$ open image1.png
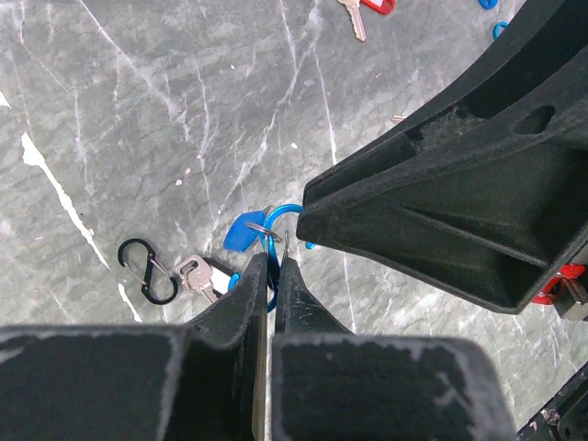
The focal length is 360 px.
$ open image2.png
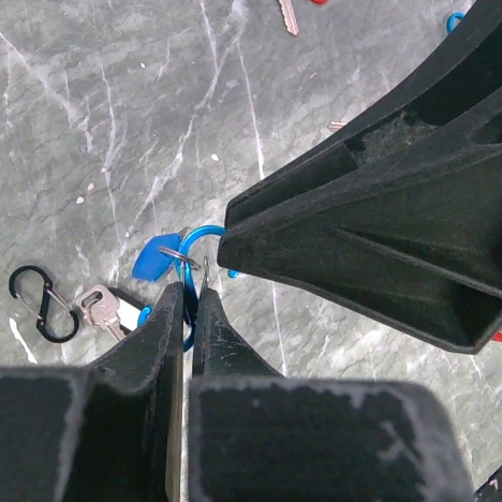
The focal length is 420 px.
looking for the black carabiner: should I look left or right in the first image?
left
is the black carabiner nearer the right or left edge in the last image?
left
